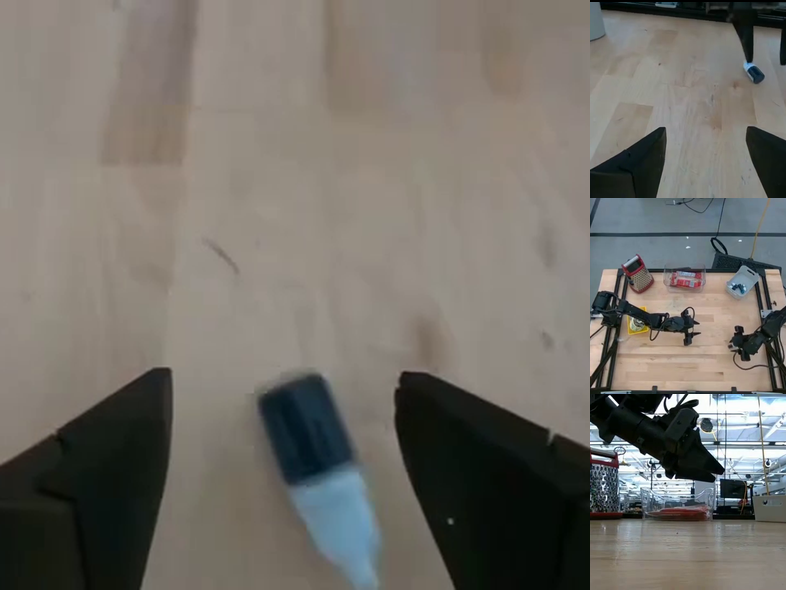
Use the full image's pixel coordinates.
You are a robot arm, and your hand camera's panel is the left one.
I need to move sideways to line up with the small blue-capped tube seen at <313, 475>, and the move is 0.010 m right.
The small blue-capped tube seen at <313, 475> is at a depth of 0.129 m.
